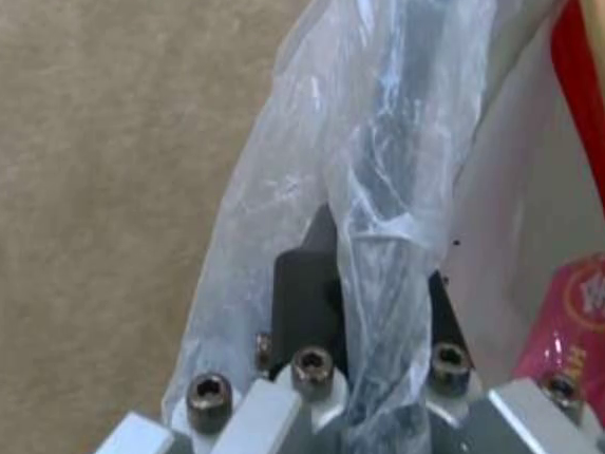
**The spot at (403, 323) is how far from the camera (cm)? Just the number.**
10.2

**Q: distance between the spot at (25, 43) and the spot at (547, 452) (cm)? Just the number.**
45.1

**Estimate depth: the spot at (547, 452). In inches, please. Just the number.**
2.9

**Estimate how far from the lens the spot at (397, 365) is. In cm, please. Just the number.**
10.0

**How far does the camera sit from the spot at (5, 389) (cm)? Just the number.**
33.4

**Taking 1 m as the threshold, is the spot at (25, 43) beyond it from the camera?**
no

